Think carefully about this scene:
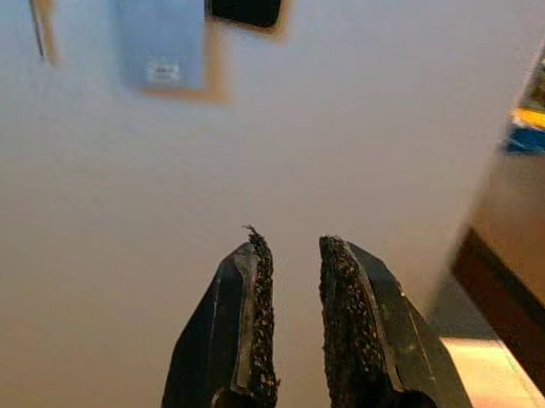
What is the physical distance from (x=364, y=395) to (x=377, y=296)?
0.020 meters

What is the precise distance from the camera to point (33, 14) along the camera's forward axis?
0.227 m

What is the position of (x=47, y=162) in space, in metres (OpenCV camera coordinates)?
(-0.151, -0.028, 0.279)

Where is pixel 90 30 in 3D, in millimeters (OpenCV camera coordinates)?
(-102, -98, 234)

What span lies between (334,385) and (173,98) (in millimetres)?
211

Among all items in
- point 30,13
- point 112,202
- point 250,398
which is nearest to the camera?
point 250,398

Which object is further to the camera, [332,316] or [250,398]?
[332,316]

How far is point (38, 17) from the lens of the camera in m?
0.228

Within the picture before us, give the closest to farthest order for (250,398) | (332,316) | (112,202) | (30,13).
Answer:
1. (250,398)
2. (332,316)
3. (30,13)
4. (112,202)

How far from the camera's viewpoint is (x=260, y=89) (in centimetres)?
25.0

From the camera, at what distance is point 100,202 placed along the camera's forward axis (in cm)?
29.9

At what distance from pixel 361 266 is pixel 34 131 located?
25.3cm

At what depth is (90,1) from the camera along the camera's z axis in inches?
8.87

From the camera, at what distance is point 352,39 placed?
24.2 centimetres

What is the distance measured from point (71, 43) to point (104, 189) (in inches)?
3.89

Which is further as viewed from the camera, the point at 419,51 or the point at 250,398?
the point at 419,51

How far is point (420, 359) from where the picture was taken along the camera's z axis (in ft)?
0.239

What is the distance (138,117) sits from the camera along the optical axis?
0.264 meters

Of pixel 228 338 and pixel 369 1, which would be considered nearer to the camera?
pixel 228 338

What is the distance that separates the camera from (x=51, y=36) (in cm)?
23.4

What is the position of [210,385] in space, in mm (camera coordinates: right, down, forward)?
(-10, 29, 68)

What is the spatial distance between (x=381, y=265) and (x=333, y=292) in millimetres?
12

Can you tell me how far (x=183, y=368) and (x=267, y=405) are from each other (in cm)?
1.5
